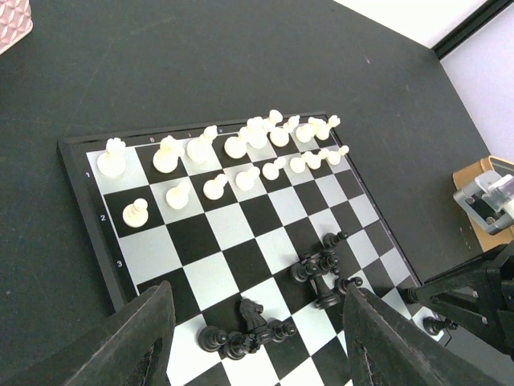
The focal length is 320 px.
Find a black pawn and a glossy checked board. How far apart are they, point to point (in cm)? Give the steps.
Black pawn: at (213, 338), depth ≈ 18.8 cm
Glossy checked board: at (227, 249), depth ≈ 23.3 cm
Difference in the image plane ≈ 4.6 cm
Depth difference = 23.3 - 18.8 = 4.5 cm
Straight-line distance = sqrt(difference in the image plane^2 + depth difference^2) = sqrt(4.6^2 + 4.5^2) = 6.4 cm
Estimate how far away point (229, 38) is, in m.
0.37
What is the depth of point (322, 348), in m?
0.24
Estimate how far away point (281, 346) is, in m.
0.22
